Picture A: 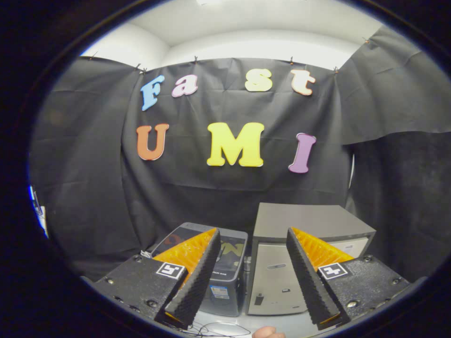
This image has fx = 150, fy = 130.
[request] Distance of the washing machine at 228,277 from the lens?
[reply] Approx. 41.9 centimetres
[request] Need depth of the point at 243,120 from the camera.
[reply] Approx. 80.9 centimetres
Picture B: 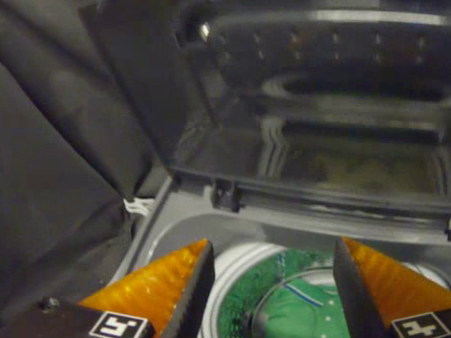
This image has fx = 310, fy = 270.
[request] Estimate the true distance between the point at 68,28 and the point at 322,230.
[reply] Approx. 69.4 centimetres
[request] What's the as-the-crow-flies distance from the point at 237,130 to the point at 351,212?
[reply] Approx. 12.9 centimetres
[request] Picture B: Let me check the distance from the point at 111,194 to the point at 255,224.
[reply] Approx. 91.9 centimetres
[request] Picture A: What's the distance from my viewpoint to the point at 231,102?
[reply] Approx. 81.3 centimetres
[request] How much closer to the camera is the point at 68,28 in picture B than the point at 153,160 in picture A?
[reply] 35.7 centimetres
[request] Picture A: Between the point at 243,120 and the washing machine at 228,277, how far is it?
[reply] Approx. 86.6 centimetres
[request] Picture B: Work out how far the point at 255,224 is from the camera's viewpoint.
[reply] Approx. 30.0 centimetres
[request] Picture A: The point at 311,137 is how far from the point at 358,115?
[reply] Approx. 35.9 centimetres
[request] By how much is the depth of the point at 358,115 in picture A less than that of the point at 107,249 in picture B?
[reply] 53.6 centimetres
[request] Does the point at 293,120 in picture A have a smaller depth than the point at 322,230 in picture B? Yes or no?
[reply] No
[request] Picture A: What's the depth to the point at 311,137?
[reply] Approx. 75.4 centimetres
